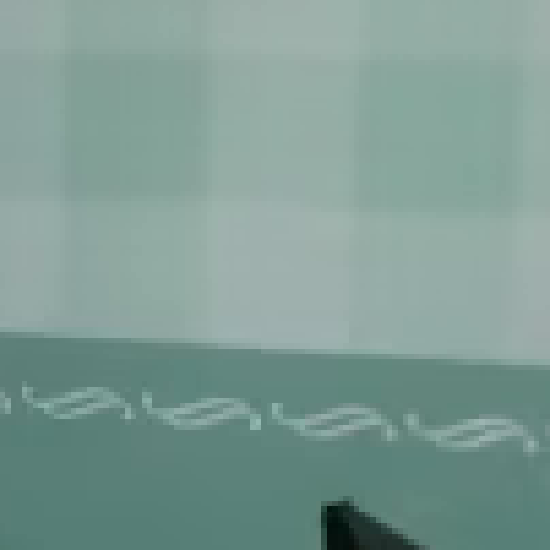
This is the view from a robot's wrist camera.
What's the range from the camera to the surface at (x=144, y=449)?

0.349 meters

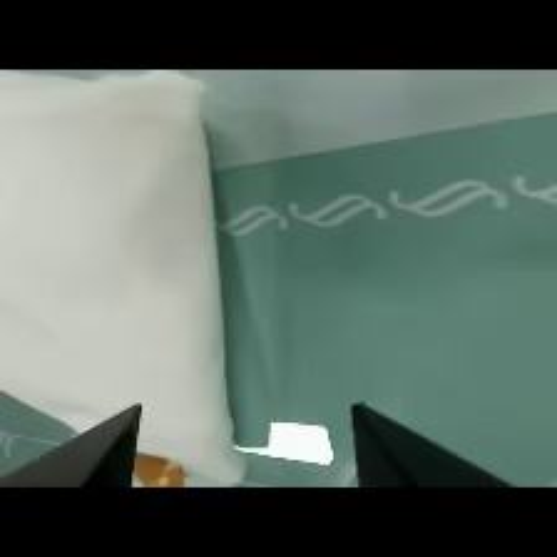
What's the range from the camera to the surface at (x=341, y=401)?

0.217 meters

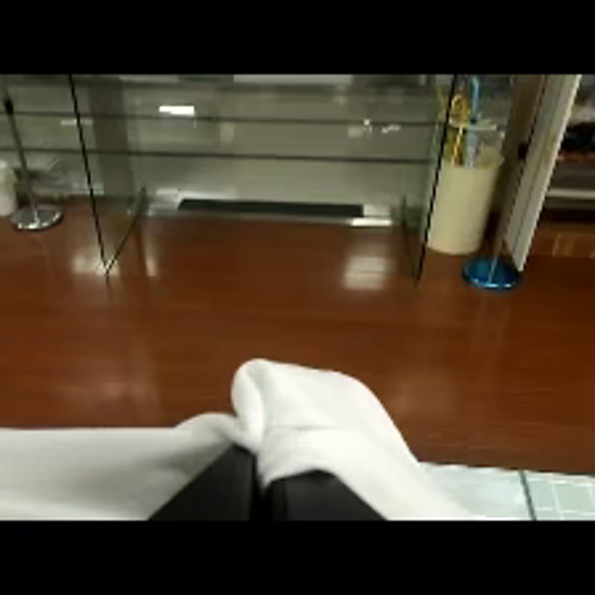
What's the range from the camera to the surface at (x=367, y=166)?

1.917 meters

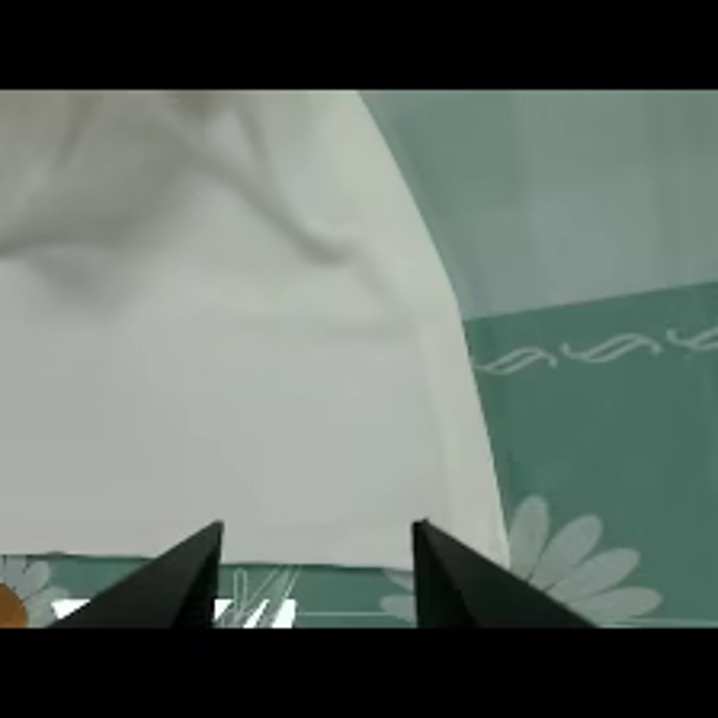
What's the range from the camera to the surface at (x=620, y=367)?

0.273 meters

